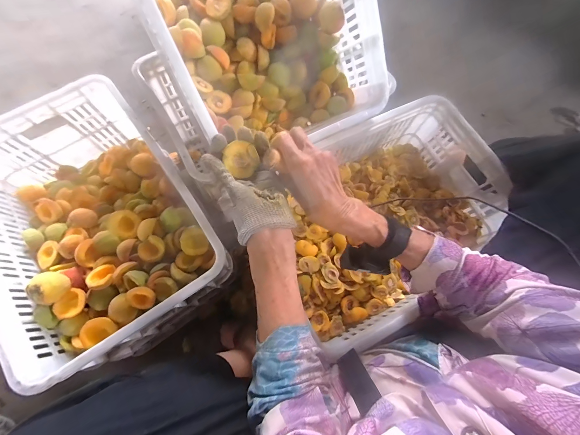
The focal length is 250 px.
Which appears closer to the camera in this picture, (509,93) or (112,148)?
(112,148)

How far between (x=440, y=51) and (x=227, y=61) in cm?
77.8

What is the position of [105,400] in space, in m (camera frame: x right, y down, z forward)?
(-0.225, 0.224, 0.310)

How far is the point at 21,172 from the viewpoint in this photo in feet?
1.905

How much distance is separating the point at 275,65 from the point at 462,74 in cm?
69.7

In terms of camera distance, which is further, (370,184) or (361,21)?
(370,184)

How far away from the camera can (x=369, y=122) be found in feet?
1.724

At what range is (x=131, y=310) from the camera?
45.7cm

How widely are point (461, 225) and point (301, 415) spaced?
516 mm

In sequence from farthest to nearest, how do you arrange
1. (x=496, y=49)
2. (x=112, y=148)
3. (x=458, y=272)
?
(x=496, y=49), (x=112, y=148), (x=458, y=272)

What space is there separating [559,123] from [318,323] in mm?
936

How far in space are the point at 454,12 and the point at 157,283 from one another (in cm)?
110.1

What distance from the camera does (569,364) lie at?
215mm

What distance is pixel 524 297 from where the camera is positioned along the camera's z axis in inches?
10.44

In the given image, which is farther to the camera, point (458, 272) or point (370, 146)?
point (370, 146)

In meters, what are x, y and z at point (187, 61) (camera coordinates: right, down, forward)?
(-0.191, -0.290, 0.472)

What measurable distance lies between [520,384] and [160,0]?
71.3 cm

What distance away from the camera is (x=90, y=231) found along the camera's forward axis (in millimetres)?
547

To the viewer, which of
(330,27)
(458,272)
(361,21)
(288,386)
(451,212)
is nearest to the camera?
(288,386)

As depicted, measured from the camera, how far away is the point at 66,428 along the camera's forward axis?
267 mm

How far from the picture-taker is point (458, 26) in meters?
0.779

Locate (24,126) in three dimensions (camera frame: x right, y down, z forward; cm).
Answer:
(-55.2, -19.0, 52.9)

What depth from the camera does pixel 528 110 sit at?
2.516 ft
